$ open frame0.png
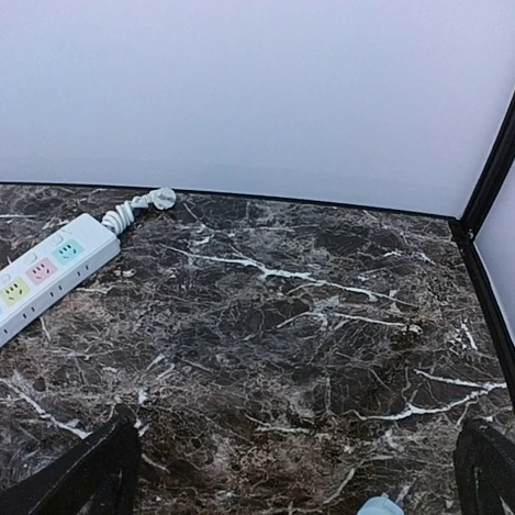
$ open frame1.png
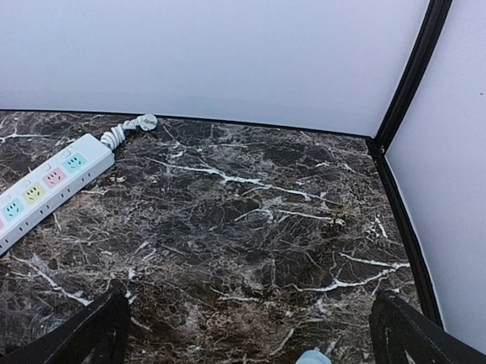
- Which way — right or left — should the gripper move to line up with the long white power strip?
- left
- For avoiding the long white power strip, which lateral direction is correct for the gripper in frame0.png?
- right
